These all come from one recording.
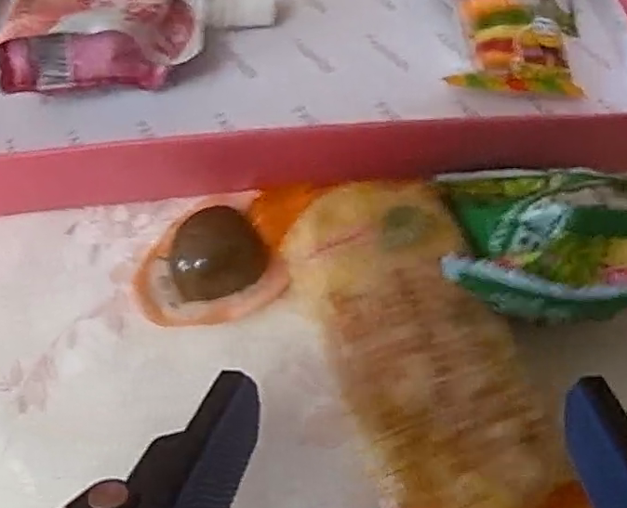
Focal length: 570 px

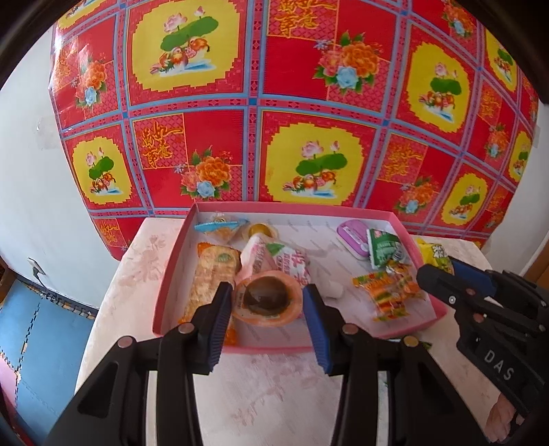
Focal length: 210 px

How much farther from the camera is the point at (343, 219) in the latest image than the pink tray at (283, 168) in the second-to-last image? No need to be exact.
0.12 m
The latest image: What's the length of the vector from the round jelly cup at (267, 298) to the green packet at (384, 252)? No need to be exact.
0.16 m
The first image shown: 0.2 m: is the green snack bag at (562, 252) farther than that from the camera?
no
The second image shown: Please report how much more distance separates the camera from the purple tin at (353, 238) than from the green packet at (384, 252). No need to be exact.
0.03 m
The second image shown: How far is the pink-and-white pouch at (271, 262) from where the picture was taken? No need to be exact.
0.19 m
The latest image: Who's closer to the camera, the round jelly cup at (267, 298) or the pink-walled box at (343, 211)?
the round jelly cup
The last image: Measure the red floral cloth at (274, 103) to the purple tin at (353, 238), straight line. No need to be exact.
0.18 m
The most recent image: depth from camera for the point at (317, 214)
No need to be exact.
0.27 m
